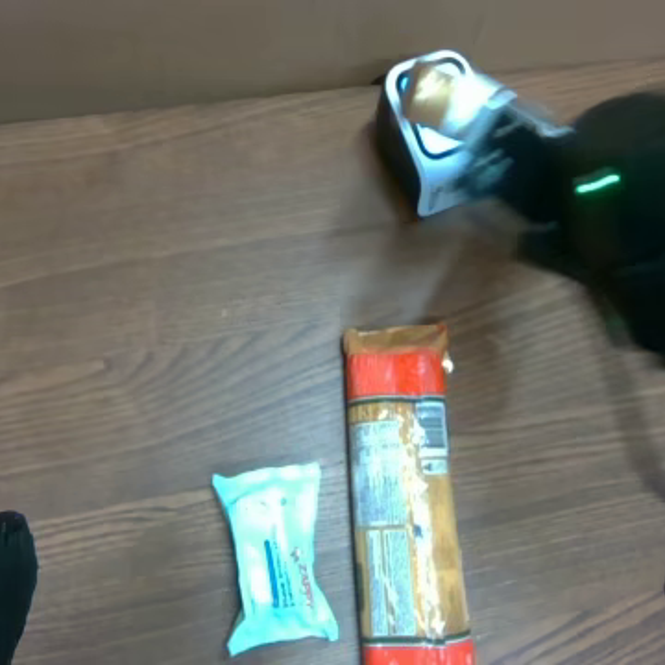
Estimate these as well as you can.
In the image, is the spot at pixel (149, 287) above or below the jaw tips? Above
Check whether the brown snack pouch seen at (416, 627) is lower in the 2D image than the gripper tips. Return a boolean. True
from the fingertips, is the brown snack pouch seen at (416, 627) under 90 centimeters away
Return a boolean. True
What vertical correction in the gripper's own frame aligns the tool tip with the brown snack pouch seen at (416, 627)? 31.0 centimeters down
